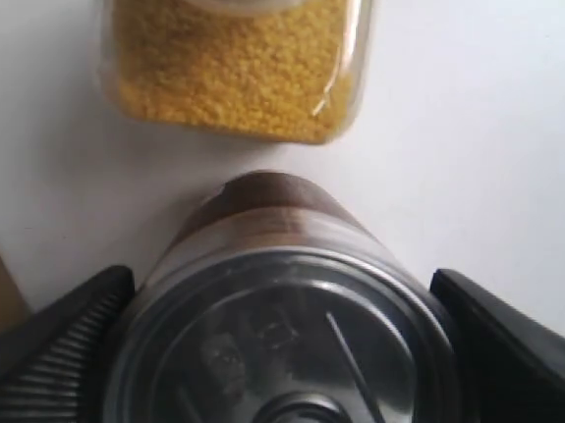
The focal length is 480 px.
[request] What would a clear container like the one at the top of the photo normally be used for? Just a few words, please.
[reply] storing dry food or spices
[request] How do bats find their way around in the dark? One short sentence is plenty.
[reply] Many bats use echolocation, making high-pitched sounds and listening for the echoes.
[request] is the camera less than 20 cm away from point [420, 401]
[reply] Yes.
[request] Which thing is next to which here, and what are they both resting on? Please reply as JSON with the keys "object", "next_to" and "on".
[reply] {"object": "dark round-topped container", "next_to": "clear container with yellow-orange contents", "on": "white surface"}
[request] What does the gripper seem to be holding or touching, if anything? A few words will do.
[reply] a dark, shiny, round-topped container
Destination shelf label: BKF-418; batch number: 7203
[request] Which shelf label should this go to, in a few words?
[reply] BKF-418
